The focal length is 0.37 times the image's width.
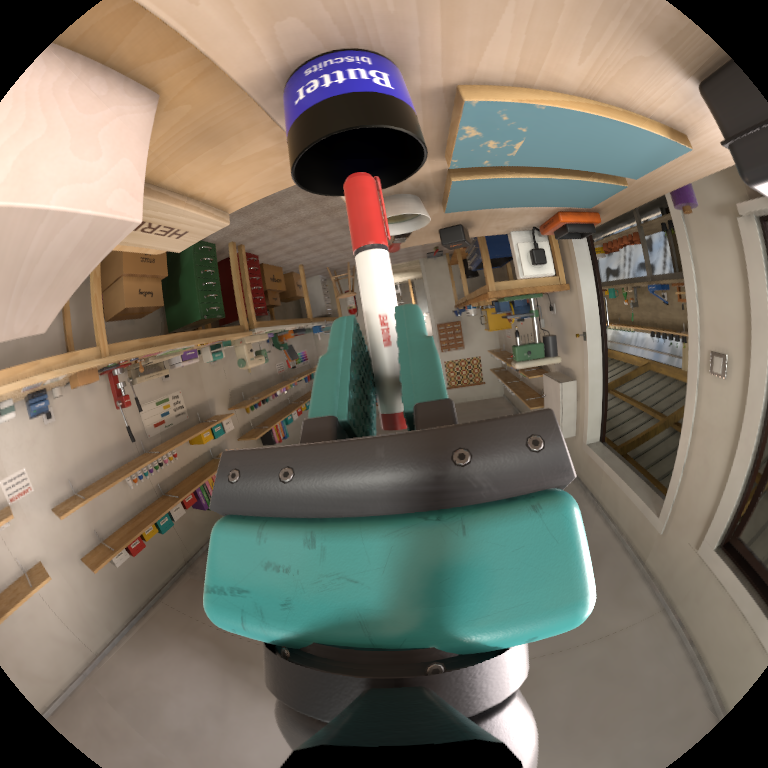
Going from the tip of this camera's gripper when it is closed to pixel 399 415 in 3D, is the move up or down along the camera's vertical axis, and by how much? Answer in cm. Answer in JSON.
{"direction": "down", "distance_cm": 3.3}

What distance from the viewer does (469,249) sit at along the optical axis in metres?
2.352

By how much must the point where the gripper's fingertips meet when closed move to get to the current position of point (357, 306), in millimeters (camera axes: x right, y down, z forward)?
(-422, -1216, 4323)

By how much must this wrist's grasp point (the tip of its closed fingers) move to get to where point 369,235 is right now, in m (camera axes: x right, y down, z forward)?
(-0.007, -0.052, -0.006)

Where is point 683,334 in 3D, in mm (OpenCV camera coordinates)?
(3050, -504, 1745)

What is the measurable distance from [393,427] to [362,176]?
0.129 m

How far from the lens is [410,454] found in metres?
0.065

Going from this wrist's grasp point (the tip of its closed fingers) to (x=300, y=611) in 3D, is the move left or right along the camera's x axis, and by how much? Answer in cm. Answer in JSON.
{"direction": "left", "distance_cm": 1.7}

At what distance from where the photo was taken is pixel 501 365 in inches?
173.54

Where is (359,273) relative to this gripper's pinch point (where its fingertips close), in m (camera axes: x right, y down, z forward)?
(-0.012, -0.034, 0.000)

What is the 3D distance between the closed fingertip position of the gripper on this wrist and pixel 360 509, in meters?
0.085

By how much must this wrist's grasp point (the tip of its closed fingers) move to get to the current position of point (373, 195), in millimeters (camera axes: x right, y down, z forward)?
(-5, -77, -5)

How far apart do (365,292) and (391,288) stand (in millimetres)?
12

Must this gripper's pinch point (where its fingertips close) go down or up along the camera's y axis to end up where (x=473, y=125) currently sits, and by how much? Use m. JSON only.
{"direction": "up", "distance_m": 0.198}

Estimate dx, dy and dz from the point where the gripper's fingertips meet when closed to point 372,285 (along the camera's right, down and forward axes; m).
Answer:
(-0.005, -0.026, -0.003)

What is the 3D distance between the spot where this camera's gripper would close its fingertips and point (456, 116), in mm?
213

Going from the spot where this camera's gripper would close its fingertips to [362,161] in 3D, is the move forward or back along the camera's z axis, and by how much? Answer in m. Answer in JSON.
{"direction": "forward", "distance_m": 0.047}

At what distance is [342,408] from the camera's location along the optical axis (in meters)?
0.087

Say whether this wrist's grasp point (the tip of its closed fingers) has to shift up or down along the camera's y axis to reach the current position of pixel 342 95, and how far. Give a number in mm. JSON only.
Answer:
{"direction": "up", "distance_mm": 133}
